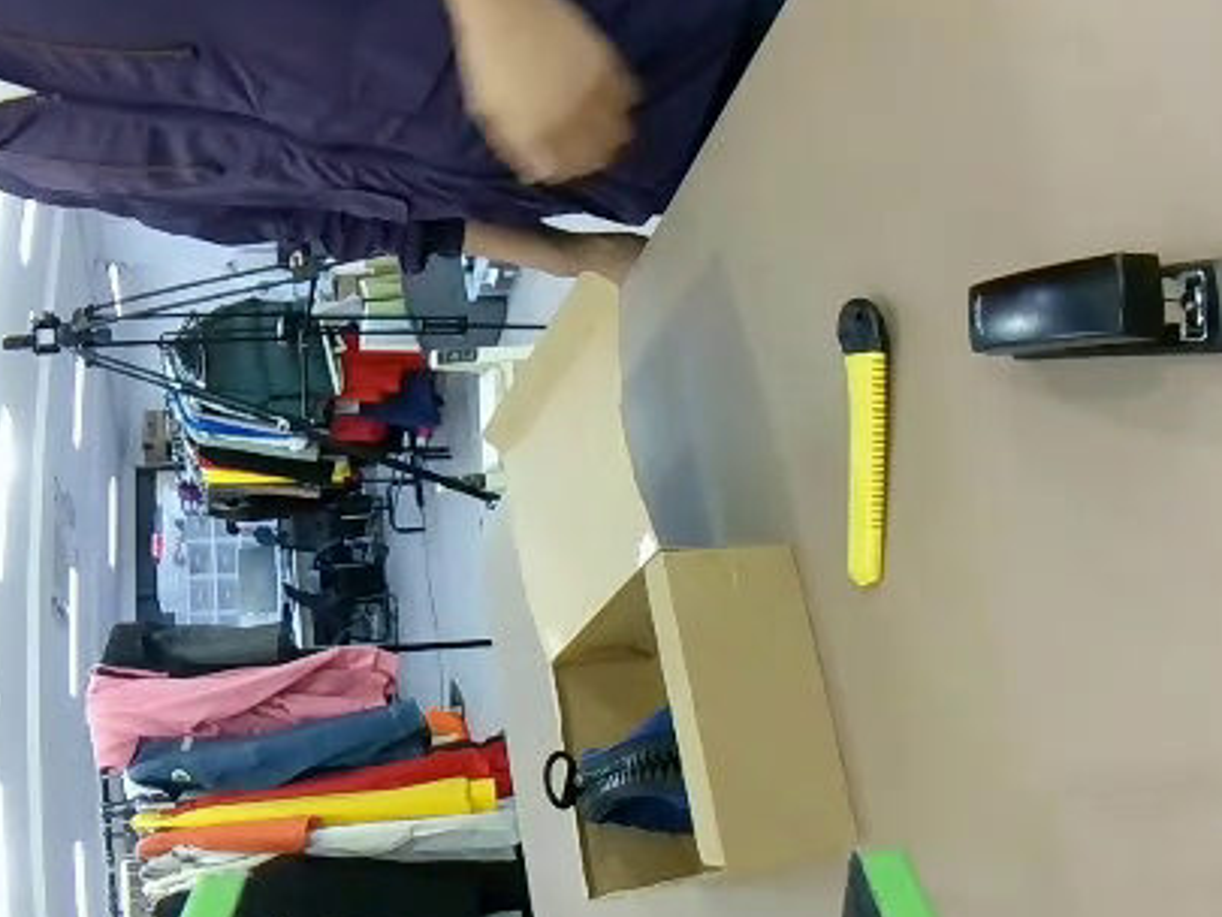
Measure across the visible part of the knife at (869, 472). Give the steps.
Physical span ≈ 14.3 cm
Edge pixels: (861, 299), (875, 582)
Span in pixels = √((875 − 861)² + (582 − 299)²) = 283 px
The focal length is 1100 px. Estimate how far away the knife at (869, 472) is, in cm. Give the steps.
Distance = focal length × physical span / span in pixels = 1100 × 14.3 / 283 = 55.6 cm
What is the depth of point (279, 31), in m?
0.630
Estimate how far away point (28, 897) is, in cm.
545.6
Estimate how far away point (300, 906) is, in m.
2.082
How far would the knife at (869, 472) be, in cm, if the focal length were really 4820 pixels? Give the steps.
Distance = focal length × physical span / span in pixels = 4820 × 14.3 / 283 = 243.6 cm
